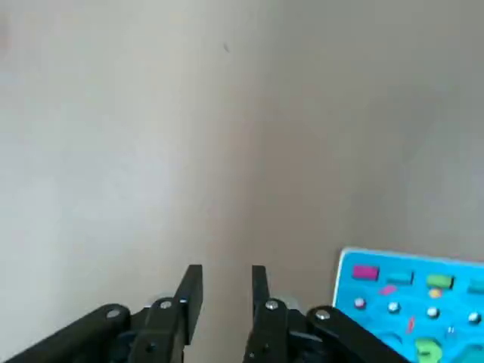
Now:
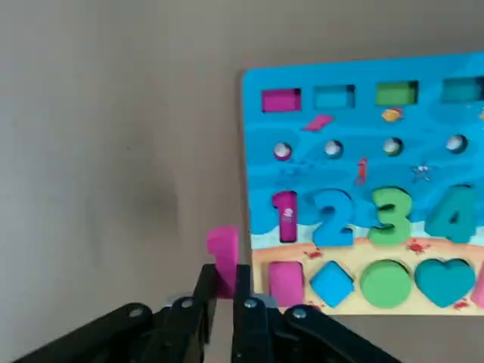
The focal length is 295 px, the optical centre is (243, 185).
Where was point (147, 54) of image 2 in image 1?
[281, 225]
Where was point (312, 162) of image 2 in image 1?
[379, 312]
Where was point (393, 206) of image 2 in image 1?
[429, 354]
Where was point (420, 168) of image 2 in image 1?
[449, 329]
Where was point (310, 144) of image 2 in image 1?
[379, 302]
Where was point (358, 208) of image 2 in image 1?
[404, 348]
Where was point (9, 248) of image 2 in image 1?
hidden
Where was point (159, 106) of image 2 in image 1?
[281, 259]
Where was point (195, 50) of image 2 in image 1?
[314, 230]
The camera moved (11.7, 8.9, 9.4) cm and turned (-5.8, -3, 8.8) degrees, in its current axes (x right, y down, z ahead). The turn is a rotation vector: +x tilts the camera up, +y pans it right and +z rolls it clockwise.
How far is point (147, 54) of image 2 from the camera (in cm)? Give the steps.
Same point in image 1: (281, 225)
Lens distortion: small
Corrected for the turn = (281, 225) rotated by (5.8, 3, -8.8) degrees = (300, 188)
Disparity in x = 300 - 147 = 153 px
Pixels from centre = 300 - 243 = 57 px
Depth = (focal length * move right - pixels from centre * move ahead) / disparity = (295 * 11.7 - 57 * 9.4) / 153 = (3451.5 - 535.8) / 153 = 2915.7 / 153 = 19.1 cm
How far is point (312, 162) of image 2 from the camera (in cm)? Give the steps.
Same point in image 1: (379, 312)
Lens distortion: small
Corrected for the turn = (379, 312) rotated by (5.8, 3, -8.8) degrees = (409, 258)
Disparity in x = 409 - 312 = 97 px
Pixels from centre = 409 - 243 = 166 px
Depth = (focal length * move right - pixels from centre * move ahead) / disparity = (295 * 11.7 - 166 * 9.4) / 97 = (3451.5 - 1560.4) / 97 = 1891.1 / 97 = 19.5 cm
